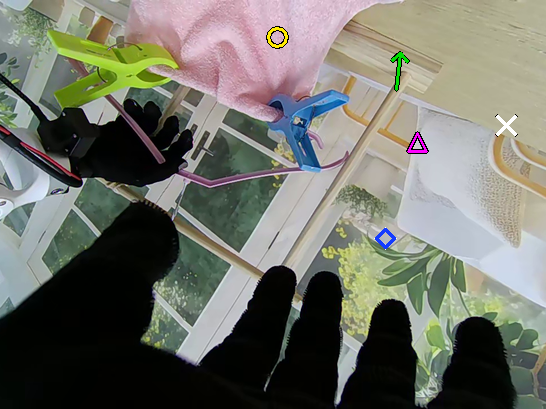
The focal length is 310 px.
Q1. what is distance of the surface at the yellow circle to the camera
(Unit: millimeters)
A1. about 381 mm

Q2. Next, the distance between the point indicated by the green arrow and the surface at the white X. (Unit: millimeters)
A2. about 166 mm

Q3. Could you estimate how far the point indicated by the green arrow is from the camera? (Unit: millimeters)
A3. about 371 mm

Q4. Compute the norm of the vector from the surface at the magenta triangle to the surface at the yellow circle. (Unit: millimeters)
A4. about 326 mm

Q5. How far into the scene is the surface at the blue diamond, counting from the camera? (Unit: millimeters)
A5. about 576 mm

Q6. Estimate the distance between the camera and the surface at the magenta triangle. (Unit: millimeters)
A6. about 561 mm

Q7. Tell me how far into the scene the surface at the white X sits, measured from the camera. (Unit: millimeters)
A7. about 392 mm

